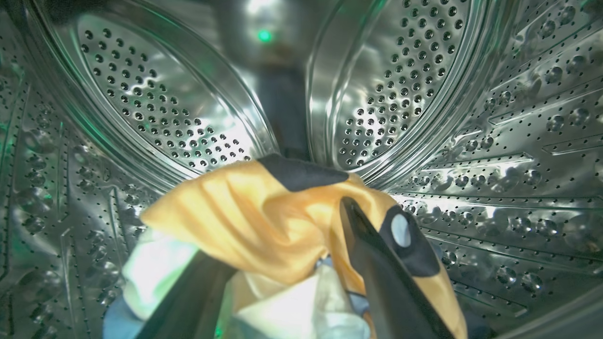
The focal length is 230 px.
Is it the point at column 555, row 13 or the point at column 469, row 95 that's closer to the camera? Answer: point at column 555, row 13
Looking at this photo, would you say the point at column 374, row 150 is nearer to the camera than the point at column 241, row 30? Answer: No.
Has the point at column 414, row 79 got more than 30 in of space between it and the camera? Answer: No.
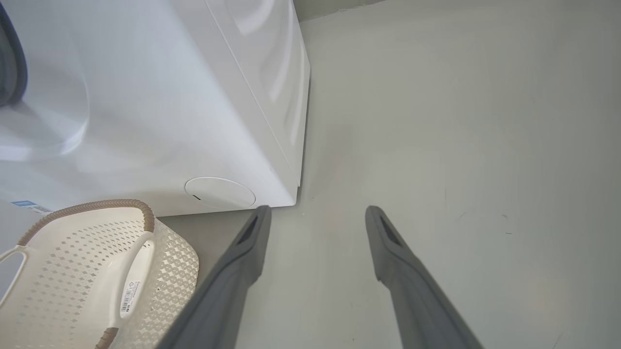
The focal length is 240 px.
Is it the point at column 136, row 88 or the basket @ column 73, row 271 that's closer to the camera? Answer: point at column 136, row 88
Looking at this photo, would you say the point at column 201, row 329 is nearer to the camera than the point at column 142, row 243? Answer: Yes.
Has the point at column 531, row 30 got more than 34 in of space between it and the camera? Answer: No.
